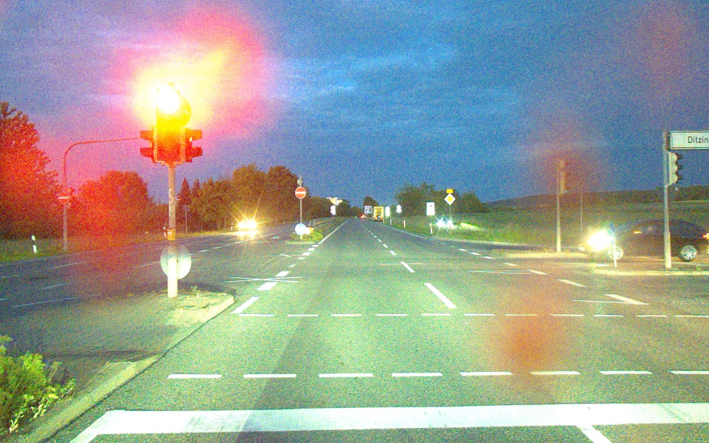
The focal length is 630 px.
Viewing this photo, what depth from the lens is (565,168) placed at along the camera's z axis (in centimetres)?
2608

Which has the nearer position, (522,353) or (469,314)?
(522,353)

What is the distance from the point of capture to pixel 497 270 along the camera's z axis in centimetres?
1848

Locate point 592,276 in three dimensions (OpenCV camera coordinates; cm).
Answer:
(632, 139, 1665)

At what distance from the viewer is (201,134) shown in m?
10.7

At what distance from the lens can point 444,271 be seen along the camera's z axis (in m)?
17.9

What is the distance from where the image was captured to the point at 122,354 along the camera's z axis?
680 centimetres

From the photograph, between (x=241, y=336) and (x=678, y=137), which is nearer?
(x=241, y=336)

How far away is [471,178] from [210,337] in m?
39.1

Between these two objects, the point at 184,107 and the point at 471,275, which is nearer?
the point at 184,107

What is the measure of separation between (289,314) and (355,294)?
9.14ft

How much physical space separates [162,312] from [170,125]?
292 cm

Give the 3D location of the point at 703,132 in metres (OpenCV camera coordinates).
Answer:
(9.90, -2.40, 17.67)

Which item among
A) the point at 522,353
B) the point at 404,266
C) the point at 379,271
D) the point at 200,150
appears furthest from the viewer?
the point at 404,266

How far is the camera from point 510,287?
13942 mm

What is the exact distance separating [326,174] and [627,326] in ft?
89.0

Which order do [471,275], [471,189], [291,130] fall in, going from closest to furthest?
[471,275] < [291,130] < [471,189]

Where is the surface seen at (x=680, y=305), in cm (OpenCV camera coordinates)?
(588, 144, 1127)

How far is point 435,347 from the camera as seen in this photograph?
24.3 feet

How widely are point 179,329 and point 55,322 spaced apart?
76.6 inches

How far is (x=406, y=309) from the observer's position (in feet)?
34.3

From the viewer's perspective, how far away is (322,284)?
1423 cm

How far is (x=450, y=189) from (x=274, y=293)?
3459cm
